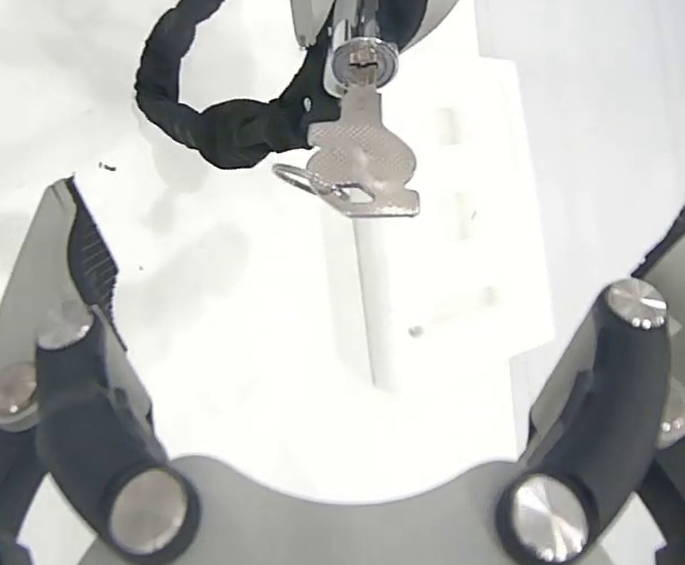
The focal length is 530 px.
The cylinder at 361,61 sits 14.6 centimetres from the camera.
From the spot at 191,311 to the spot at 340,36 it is 31.9 centimetres.
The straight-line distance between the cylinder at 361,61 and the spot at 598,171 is 179.3 centimetres.
